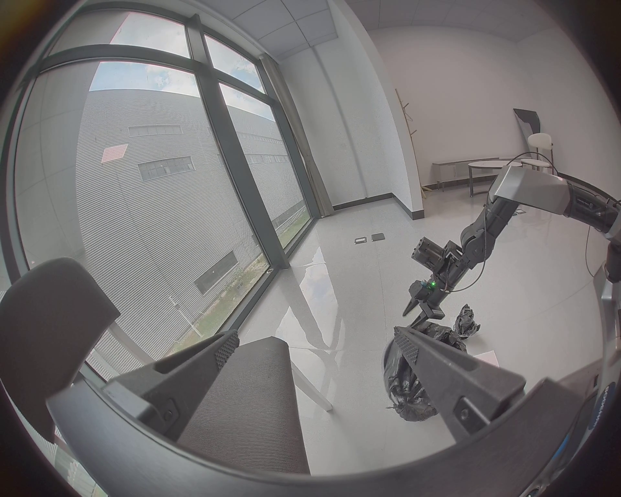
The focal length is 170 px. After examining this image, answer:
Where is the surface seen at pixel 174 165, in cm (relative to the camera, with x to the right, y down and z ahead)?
(-85.5, -53.2, 81.8)

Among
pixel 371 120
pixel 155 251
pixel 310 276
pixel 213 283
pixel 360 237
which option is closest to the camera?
pixel 155 251

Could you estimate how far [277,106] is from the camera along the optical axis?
208.5 cm

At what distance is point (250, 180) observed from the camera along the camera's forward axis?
1280 mm

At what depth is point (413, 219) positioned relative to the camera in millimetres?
1591

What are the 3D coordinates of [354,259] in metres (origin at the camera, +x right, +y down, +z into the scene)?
(0.366, 0.083, 1.326)

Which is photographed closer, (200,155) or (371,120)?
(200,155)

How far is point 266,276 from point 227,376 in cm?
118.2

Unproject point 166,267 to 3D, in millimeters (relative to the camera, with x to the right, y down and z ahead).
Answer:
(-770, 95, 735)

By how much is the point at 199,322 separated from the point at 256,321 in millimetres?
366

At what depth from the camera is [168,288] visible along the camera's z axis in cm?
72.3

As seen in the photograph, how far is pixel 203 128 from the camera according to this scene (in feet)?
3.373

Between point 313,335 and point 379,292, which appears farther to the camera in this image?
point 379,292

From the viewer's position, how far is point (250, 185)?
1.282m

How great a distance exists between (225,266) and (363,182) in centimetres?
247.4

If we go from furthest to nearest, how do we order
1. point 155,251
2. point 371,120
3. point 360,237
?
point 371,120
point 360,237
point 155,251

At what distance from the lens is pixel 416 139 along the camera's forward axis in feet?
6.695

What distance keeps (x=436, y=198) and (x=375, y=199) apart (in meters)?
0.999

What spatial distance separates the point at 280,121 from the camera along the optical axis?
2188mm

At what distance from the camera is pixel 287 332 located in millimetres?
874

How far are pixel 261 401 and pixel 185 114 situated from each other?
5.398 ft

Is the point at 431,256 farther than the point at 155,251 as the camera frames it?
No

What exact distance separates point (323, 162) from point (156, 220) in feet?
8.409
